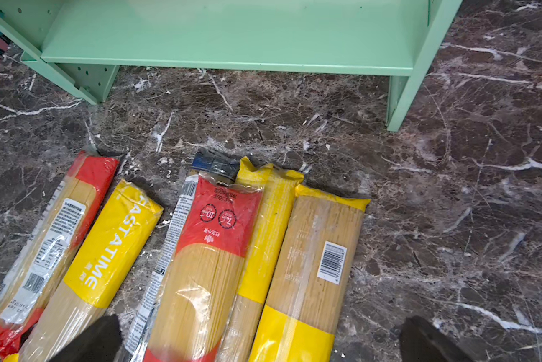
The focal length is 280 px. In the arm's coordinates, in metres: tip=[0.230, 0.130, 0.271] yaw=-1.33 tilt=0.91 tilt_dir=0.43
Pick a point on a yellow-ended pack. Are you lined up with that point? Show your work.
Yellow-ended pack: pixel (291, 352)
Spot straight below the gripper: (306, 313)
Gap right in the picture ≈ -0.018 m
Gap up in the picture ≈ -0.035 m
Picture right, in the arm's axes = (cos(yaw), sin(yaw)) = (cos(-1.33), sin(-1.33)) = (0.238, -0.971)
Picture up, in the arm's axes = (-sin(yaw), cos(yaw)) = (0.971, 0.238)
Move = gap right × picture right + gap up × picture up = -0.018 × (0.238, -0.971) + (-0.035) × (0.971, 0.238) = (-0.038, 0.009) m
Goal = tip + move = (0.230, 0.130) + (-0.038, 0.009) = (0.192, 0.139) m
Length of the move = √((-0.038)² + 0.009²) = 0.039 m
Lined up (within 0.02 m)? 0.039 ≥ 0.02, so no
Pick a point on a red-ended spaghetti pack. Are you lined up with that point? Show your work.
Red-ended spaghetti pack: pixel (204, 272)
Spot straight below the gripper: (306, 313)
Gap right in the picture ≈ -0.105 m
Gap up in the picture ≈ 0.038 m
Picture right, in the arm's axes = (cos(yaw), sin(yaw)) = (cos(-1.33), sin(-1.33)) = (0.238, -0.971)
Picture up, in the arm's axes = (-sin(yaw), cos(yaw)) = (0.971, 0.238)
Move = gap right × picture right + gap up × picture up = -0.105 × (0.238, -0.971) + 0.038 × (0.971, 0.238) = (0.012, 0.111) m
Goal = tip + move = (0.230, 0.130) + (0.012, 0.111) = (0.242, 0.241) m
Length of the move = √(0.012² + 0.111²) = 0.112 m
Lined up (within 0.02 m)? 0.112 ≥ 0.02, so no
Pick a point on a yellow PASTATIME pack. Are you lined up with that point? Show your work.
Yellow PASTATIME pack: pixel (129, 216)
Spot straight below the gripper: (306, 313)
Gap right in the picture ≈ -0.236 m
Gap up in the picture ≈ 0.113 m
Picture right, in the arm's axes = (cos(yaw), sin(yaw)) = (cos(-1.33), sin(-1.33)) = (0.238, -0.971)
Picture up, in the arm's axes = (-sin(yaw), cos(yaw)) = (0.971, 0.238)
Move = gap right × picture right + gap up × picture up = -0.236 × (0.238, -0.971) + 0.113 × (0.971, 0.238) = (0.054, 0.256) m
Goal = tip + move = (0.230, 0.130) + (0.054, 0.256) = (0.284, 0.386) m
Length of the move = √(0.054² + 0.256²) = 0.262 m
Lined up (within 0.02 m)? 0.262 ≥ 0.02, so no
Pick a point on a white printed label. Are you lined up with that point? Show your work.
White printed label: pixel (57, 241)
Spot straight below the gripper: (306, 313)
Gap right in the picture ≈ -0.345 m
Gap up in the picture ≈ 0.087 m
Picture right, in the arm's axes = (cos(yaw), sin(yaw)) = (cos(-1.33), sin(-1.33)) = (0.238, -0.971)
Picture up, in the arm's axes = (-sin(yaw), cos(yaw)) = (0.971, 0.238)
Move = gap right × picture right + gap up × picture up = -0.345 × (0.238, -0.971) + 0.087 × (0.971, 0.238) = (0.002, 0.356) m
Goal = tip + move = (0.230, 0.130) + (0.002, 0.356) = (0.232, 0.486) m
Length of the move = √(0.002² + 0.356²) = 0.356 m
Lined up (within 0.02 m)? 0.356 ≥ 0.02, so no
